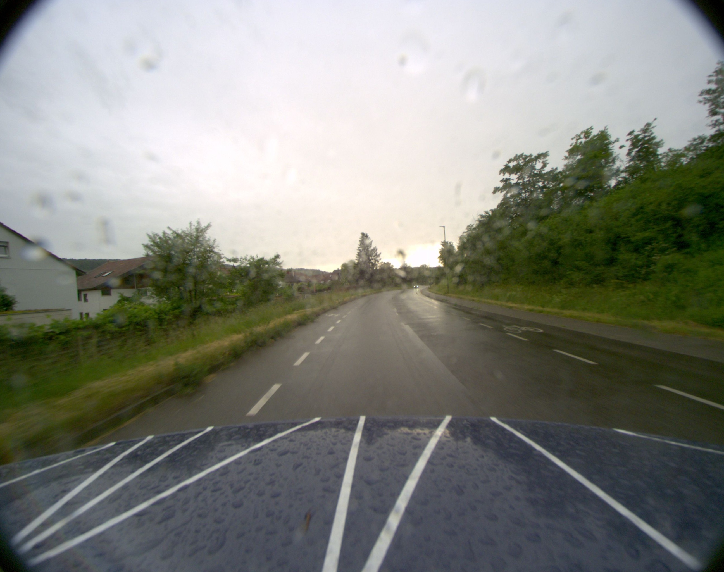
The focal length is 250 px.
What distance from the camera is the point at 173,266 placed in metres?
12.6

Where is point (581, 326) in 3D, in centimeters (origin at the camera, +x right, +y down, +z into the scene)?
(702, 122, 817)

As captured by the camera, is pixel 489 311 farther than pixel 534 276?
No

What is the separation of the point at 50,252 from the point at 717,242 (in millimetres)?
36919

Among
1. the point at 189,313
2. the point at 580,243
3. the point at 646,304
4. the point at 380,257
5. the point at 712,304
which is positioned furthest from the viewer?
the point at 380,257

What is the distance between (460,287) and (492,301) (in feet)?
30.9

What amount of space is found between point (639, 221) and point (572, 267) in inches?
114

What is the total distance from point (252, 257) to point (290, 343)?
34.2 ft

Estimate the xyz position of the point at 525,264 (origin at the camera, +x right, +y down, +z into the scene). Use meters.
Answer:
(9.98, -1.49, 15.65)

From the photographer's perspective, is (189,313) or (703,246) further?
(189,313)

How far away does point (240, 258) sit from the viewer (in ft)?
50.1

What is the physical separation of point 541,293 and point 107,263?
63.3m

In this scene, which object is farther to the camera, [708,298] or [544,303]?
[544,303]

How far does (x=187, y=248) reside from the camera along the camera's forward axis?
41.6ft

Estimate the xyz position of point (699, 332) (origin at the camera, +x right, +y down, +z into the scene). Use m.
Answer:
(8.33, 1.09, 6.30)

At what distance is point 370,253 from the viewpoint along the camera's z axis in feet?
229

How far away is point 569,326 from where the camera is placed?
811cm

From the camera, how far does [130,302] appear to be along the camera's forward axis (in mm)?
30623

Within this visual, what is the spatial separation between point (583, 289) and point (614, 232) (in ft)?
8.62

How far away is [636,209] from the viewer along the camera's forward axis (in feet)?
35.6

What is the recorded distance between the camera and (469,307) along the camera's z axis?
1521 centimetres

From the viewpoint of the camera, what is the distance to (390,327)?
1006 cm

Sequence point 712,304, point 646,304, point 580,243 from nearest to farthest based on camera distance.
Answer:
point 712,304 → point 646,304 → point 580,243
